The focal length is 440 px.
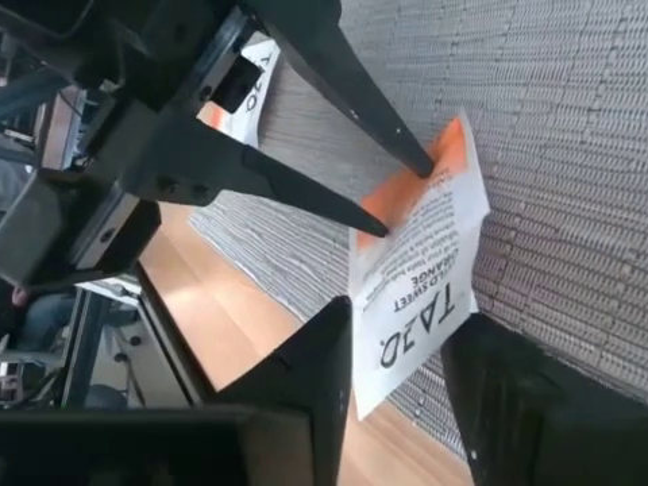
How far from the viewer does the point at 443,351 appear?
11.3 centimetres

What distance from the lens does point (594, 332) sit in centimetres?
9.0

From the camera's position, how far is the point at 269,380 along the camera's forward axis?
64mm

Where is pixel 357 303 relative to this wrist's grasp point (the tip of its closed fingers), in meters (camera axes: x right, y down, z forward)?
(-0.009, 0.002, 0.040)

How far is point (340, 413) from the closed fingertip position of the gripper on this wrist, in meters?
0.034

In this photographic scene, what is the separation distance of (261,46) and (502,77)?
17.0 cm

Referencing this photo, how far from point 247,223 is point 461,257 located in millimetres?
151

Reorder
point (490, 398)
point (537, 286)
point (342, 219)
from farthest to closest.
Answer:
point (342, 219), point (537, 286), point (490, 398)

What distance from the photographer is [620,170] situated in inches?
3.59

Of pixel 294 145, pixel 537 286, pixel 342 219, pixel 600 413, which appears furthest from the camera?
pixel 294 145

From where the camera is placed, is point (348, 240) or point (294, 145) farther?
point (294, 145)

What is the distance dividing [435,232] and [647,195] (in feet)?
0.179

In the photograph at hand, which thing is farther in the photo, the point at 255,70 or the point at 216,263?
the point at 216,263

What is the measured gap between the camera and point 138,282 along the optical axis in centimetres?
41.0

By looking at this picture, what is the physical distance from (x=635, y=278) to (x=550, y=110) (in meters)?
0.048

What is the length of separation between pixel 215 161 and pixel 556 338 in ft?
0.352

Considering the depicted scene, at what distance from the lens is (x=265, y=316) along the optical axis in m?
0.215

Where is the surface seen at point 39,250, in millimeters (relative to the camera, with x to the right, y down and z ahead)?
(-83, 2, 136)

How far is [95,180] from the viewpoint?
14.0cm

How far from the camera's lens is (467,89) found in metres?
0.132

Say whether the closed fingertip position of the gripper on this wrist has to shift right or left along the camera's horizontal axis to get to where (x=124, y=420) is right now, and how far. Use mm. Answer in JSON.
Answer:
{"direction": "left", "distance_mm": 36}

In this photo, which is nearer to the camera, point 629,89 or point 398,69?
point 629,89

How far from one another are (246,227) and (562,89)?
0.177 metres

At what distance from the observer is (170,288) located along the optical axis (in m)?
0.344

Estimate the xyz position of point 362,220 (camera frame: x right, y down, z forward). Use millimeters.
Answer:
(13, -7, 144)

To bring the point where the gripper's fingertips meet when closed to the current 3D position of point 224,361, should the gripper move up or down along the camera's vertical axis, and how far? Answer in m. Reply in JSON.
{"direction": "down", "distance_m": 0.046}

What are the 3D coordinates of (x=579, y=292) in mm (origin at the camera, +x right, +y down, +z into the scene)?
(58, 11, 94)
